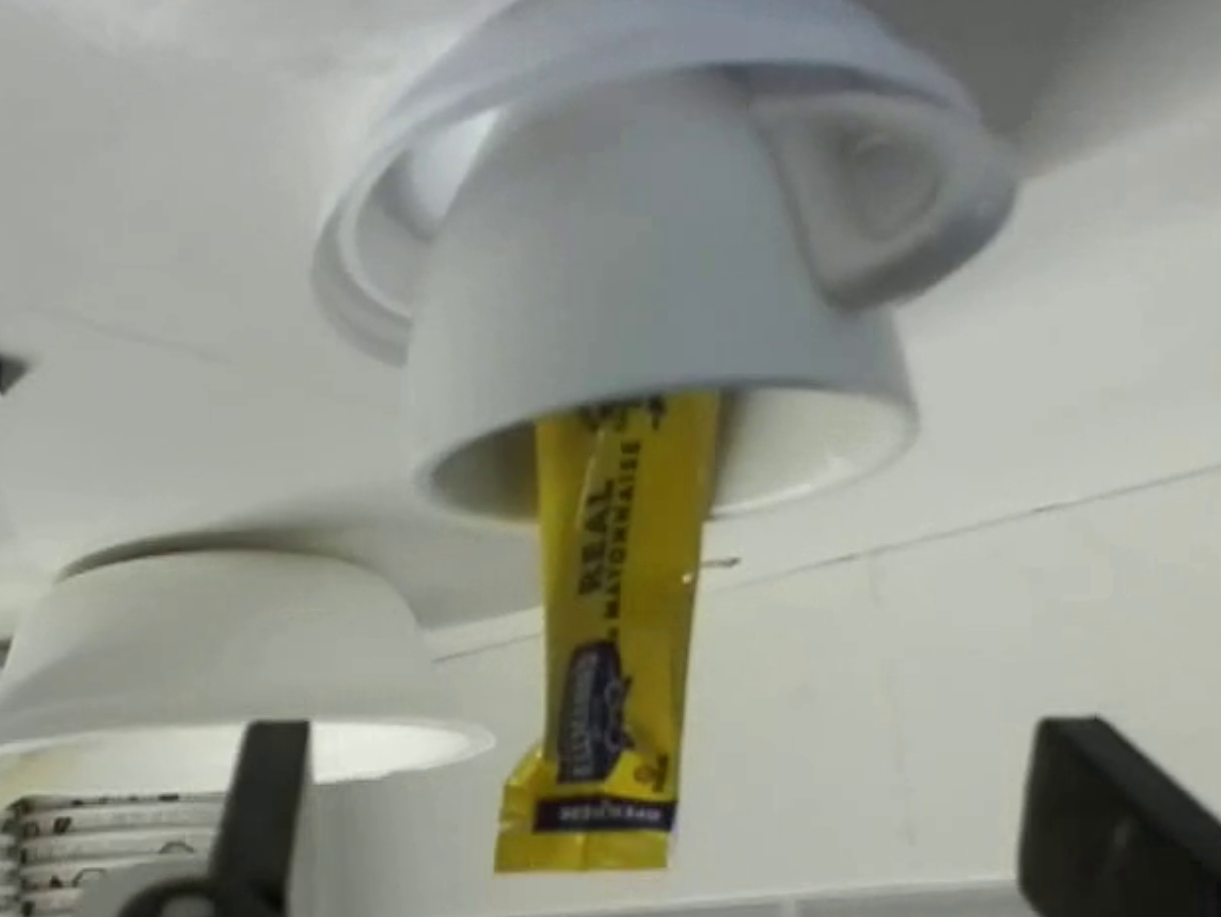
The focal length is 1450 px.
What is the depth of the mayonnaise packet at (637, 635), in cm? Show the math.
Physical size ≈ 1.9 cm
Edge pixels: (543, 626), (690, 640)
Size in pixels = √((690 - 543)² + (640 - 626)²) = 148 px
Depth = focal length × physical size / size in pixels = 1450 × 1.9 / 148 = 18.6 cm
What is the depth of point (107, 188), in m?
0.201
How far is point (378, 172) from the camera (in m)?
0.180
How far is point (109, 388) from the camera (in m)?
0.275
